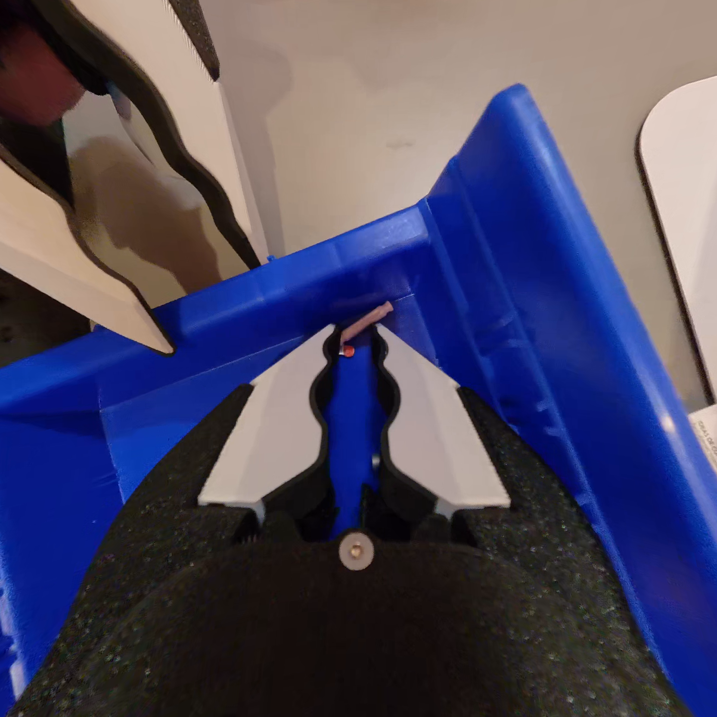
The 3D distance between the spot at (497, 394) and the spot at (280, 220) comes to 0.142 metres.
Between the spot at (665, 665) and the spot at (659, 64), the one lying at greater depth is the spot at (659, 64).
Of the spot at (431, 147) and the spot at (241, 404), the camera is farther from the spot at (431, 147).
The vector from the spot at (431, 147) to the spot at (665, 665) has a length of 0.202 metres.
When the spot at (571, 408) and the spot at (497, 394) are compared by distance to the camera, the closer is the spot at (571, 408).
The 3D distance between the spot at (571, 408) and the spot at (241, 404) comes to 0.083 metres.
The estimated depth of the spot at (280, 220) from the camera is 0.166 metres.
